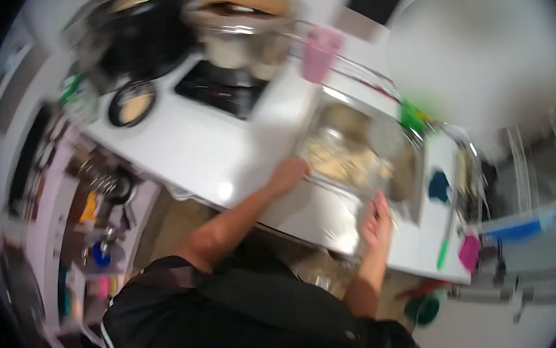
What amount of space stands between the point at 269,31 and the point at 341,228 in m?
0.54

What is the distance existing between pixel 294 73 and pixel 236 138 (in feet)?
1.00

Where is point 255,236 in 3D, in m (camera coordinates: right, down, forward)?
(-0.113, 0.308, 0.980)

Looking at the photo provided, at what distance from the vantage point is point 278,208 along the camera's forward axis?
0.50 m

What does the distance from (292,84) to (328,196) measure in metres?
0.38

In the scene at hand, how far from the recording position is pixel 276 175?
436 millimetres

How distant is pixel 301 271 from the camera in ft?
3.97

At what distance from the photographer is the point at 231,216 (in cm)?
36.9

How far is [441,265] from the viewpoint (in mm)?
457

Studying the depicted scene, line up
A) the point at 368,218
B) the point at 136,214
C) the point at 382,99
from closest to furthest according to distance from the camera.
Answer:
the point at 368,218 → the point at 382,99 → the point at 136,214

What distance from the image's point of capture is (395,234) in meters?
0.51

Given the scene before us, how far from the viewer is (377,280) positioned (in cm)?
37.6

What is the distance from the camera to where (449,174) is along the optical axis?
22.11 inches

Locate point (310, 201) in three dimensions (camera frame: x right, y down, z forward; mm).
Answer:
(83, 71, 515)

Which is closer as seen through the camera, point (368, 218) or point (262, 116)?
point (368, 218)

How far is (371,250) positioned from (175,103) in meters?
0.64

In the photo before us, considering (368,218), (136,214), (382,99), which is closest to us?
(368,218)

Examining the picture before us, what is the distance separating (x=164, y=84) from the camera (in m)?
0.47

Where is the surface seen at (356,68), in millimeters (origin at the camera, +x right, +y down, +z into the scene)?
(276, -377, 621)

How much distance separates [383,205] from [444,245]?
0.36 meters

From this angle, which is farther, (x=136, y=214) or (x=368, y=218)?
(x=136, y=214)

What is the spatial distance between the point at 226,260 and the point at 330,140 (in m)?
0.70

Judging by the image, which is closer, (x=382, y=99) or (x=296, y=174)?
(x=296, y=174)
